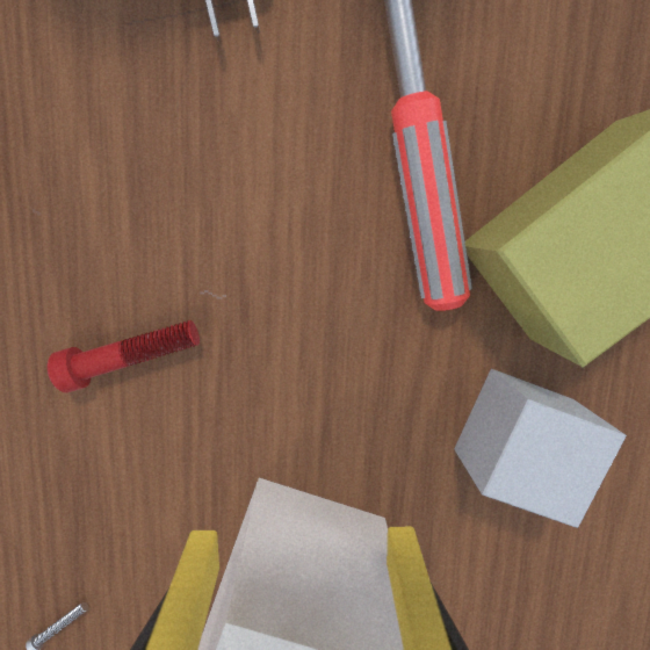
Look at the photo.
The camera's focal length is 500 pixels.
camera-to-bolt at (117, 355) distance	18 cm.
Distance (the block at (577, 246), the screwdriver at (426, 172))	5 cm.
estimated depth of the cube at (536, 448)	16 cm.
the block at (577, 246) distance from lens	14 cm.
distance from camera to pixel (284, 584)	15 cm.
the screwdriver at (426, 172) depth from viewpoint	16 cm.
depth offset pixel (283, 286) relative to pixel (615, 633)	-3 cm.
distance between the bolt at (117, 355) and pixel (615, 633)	24 cm.
